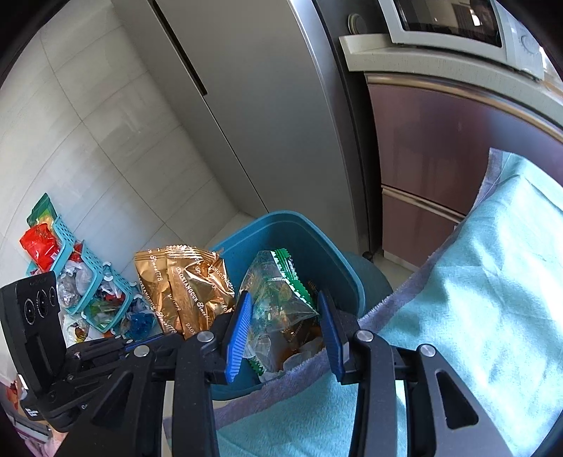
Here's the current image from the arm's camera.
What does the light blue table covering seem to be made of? It seems to be made of fabric.
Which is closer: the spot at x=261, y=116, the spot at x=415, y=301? spot at x=415, y=301
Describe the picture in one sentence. A robot gripper with blue-lined fingers holds a shiny gold-brown packet near a blue bin of wrappers, beside a cloth-covered table in a kitchen with a tall grey appliance and a microwave on a counter.
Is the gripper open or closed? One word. Open
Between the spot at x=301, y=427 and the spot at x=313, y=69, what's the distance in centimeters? 48.5
